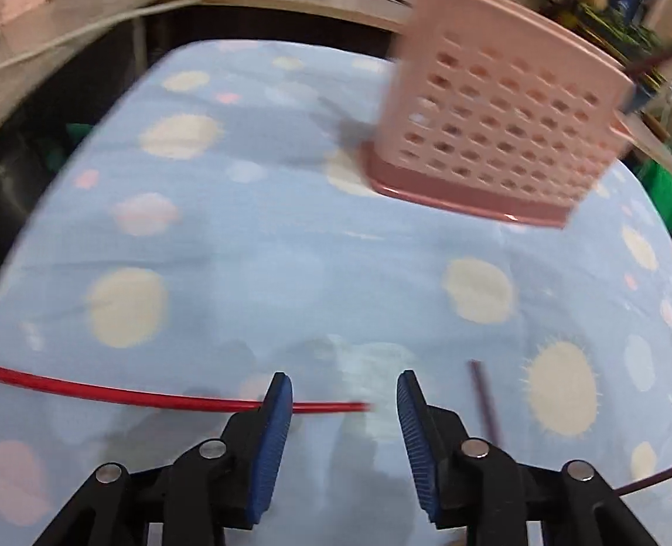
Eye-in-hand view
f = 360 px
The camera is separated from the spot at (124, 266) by 17.7cm.
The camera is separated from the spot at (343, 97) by 30.9cm.
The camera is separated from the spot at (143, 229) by 19.2cm.
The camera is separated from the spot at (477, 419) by 16.9cm.
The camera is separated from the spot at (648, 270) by 27.8cm.
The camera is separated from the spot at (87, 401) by 13.5cm.
